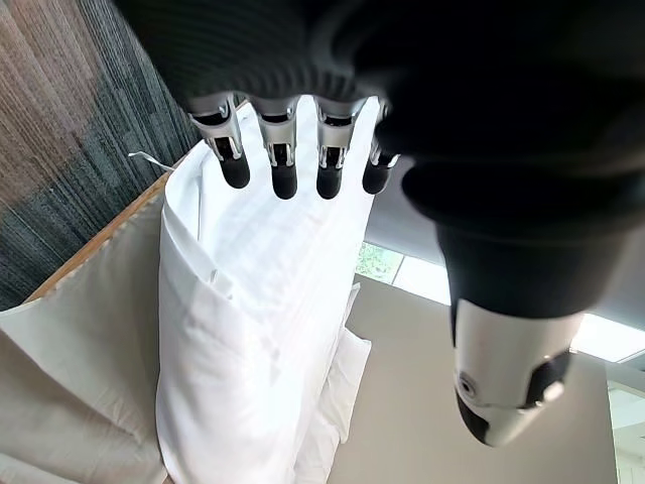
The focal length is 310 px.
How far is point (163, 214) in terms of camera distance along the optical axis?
44.7cm

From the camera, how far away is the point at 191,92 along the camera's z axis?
3.62 inches

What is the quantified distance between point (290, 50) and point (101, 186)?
94.0 centimetres

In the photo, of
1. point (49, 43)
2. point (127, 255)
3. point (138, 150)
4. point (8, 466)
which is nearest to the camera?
point (8, 466)

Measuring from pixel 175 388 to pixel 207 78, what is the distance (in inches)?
14.65

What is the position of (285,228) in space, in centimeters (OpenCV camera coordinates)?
(-7.6, -5.6, 55.6)

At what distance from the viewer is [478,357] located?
0.110 m

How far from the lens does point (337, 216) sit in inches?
26.68

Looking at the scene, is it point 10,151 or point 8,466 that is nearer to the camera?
point 8,466

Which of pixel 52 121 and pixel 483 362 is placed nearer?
pixel 483 362

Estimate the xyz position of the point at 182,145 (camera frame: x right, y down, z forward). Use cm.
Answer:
(-47.3, -37.2, 102.7)

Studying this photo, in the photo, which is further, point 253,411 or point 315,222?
point 315,222

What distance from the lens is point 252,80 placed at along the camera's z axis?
8.4 cm

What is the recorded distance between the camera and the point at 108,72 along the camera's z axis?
2.409 ft

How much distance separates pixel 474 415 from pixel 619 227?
0.328 feet

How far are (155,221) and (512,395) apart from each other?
58.3 centimetres

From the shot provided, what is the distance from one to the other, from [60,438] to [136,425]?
74mm

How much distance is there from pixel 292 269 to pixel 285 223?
0.086 metres

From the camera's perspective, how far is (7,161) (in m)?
0.602

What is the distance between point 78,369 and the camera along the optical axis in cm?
38.6

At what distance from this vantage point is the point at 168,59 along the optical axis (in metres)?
0.081

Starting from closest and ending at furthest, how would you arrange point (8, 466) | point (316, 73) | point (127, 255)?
point (316, 73), point (8, 466), point (127, 255)

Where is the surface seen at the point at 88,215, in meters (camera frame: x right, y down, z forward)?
(-0.605, -0.113, 0.796)
